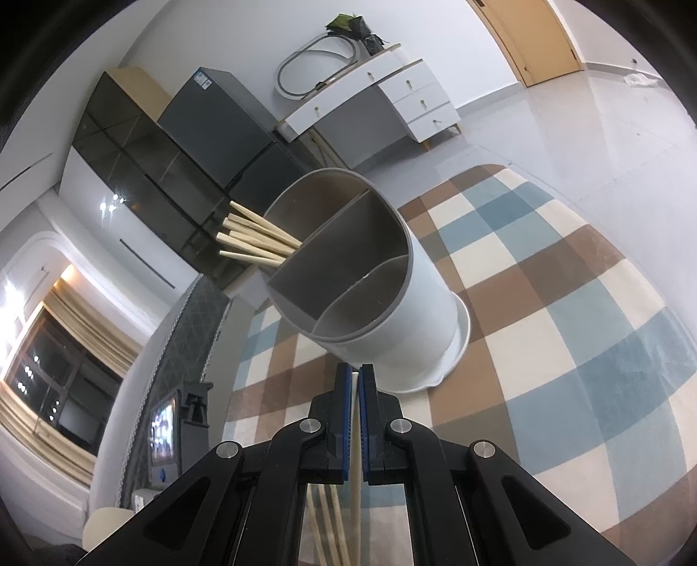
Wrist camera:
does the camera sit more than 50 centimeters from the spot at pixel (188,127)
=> yes
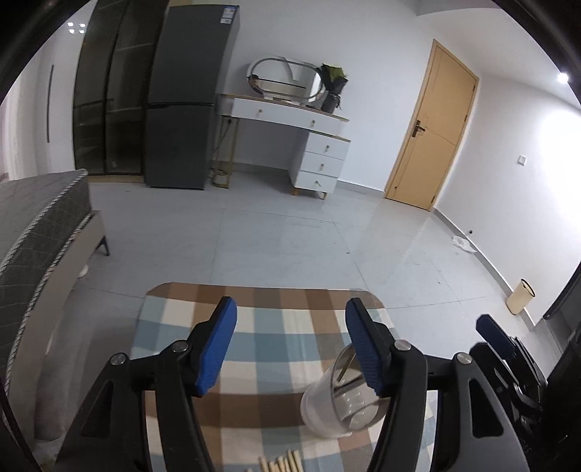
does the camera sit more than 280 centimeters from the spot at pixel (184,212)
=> no
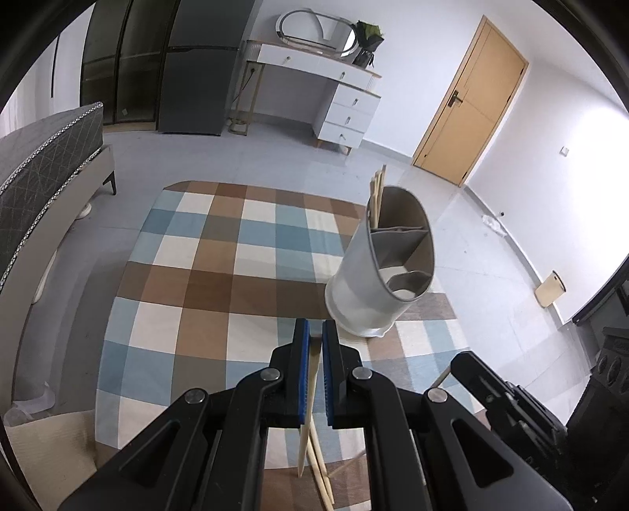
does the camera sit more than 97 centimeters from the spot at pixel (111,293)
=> no
